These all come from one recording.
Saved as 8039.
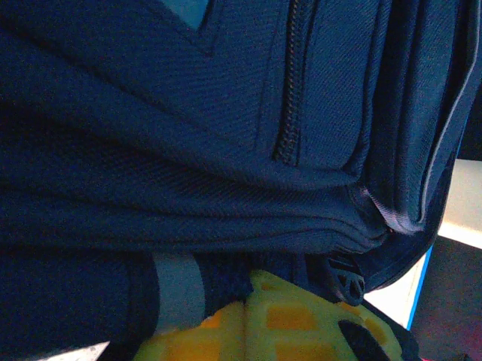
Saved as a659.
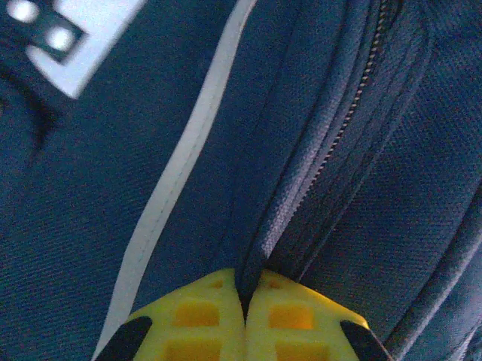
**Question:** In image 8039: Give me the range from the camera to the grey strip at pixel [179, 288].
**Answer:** 2.4 in

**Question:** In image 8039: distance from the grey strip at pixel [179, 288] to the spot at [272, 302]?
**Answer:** 0.9 in

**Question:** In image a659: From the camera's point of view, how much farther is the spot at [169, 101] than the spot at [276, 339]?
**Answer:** 3.1 in

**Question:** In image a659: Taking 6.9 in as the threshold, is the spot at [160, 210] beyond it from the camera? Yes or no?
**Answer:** no

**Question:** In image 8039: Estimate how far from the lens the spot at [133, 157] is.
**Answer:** 2.3 in

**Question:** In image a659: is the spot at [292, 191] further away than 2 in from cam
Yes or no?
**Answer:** yes

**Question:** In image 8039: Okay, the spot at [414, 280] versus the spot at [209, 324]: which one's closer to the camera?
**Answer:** the spot at [209, 324]

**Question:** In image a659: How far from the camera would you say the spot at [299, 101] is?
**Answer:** 3.4 in

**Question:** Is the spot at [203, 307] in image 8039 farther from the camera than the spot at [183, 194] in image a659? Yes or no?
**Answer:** no

